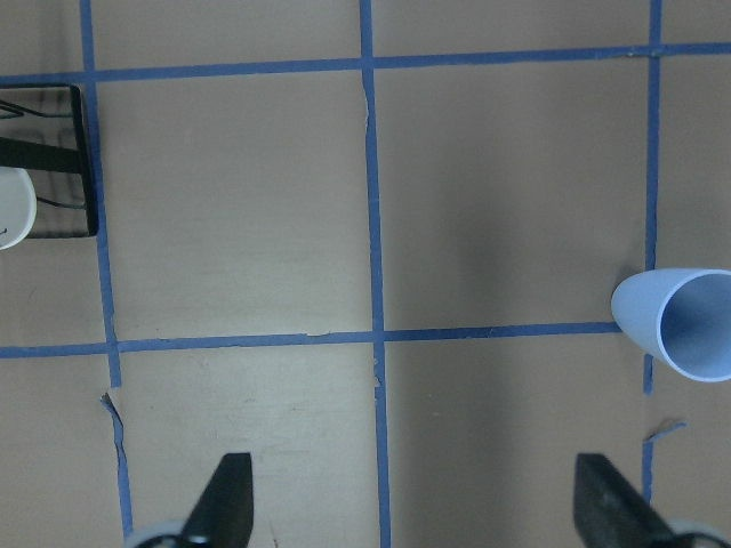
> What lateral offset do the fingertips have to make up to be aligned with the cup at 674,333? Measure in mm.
Right by 250 mm
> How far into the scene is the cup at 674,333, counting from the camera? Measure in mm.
Approximately 452 mm
